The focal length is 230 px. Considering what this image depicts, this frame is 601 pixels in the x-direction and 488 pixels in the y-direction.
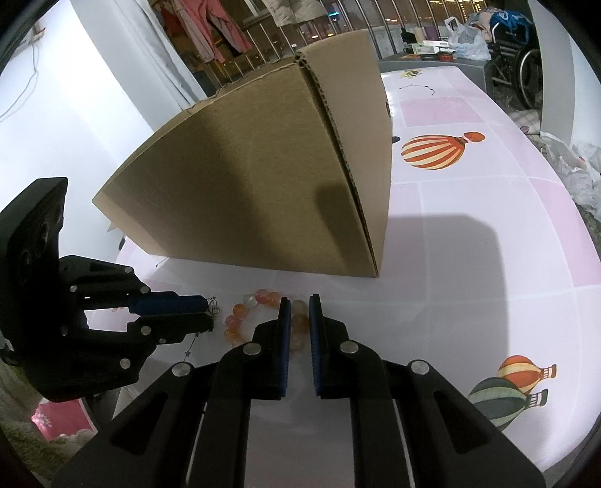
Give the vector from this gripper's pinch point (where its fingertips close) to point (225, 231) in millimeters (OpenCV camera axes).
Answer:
(-45, -47, 5)

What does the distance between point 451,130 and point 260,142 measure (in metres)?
0.214

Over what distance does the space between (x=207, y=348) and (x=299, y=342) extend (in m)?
0.069

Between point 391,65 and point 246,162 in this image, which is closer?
point 246,162

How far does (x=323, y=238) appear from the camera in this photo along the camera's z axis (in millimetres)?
108

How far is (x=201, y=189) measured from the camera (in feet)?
0.340

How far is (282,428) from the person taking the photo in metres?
0.093

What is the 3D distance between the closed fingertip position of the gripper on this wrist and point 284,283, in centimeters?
2.6

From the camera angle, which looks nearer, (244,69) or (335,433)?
(335,433)

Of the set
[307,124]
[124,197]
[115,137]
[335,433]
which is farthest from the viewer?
[115,137]

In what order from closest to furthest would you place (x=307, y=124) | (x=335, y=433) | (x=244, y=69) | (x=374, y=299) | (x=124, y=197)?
(x=307, y=124) → (x=335, y=433) → (x=374, y=299) → (x=124, y=197) → (x=244, y=69)

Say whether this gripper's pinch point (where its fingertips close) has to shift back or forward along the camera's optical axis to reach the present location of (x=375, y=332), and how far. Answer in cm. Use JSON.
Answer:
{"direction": "back", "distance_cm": 2.2}

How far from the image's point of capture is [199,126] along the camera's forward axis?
70mm

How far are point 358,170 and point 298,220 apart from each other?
35 mm

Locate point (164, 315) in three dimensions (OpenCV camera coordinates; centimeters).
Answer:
(-8.5, 4.3, 12.5)

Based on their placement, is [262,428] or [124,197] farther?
[124,197]

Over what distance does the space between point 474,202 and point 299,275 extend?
0.429 ft

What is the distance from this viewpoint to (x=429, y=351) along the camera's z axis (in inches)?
3.48

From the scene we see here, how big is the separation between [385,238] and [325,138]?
91 mm

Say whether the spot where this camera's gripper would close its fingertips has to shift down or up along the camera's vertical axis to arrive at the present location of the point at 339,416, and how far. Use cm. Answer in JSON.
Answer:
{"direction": "down", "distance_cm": 4.3}

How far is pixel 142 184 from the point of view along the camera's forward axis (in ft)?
0.382

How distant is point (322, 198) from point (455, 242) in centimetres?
9.0

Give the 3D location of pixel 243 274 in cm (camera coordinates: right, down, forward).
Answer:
(-4.1, 2.0, 16.8)

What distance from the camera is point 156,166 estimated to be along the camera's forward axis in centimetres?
9.7

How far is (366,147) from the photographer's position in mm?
93

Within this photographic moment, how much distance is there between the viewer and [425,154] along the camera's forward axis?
0.554ft

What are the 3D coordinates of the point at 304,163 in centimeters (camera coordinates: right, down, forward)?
(0.2, -2.9, 7.4)
